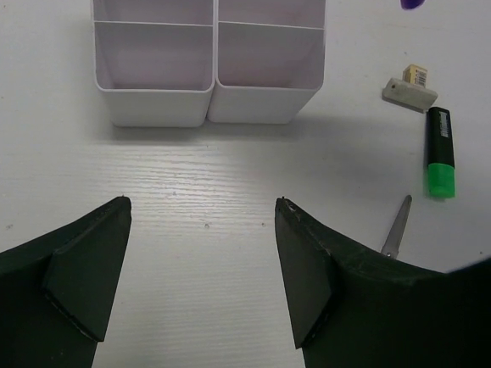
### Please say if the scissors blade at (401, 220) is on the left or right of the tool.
right

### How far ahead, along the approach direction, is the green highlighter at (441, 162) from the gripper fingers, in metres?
0.143

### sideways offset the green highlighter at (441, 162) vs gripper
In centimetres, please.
24.4 right

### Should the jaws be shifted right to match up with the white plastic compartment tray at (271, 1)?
Yes

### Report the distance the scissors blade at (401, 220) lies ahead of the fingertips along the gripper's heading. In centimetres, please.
9.0

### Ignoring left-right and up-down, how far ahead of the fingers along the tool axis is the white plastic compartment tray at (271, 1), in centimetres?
23.2

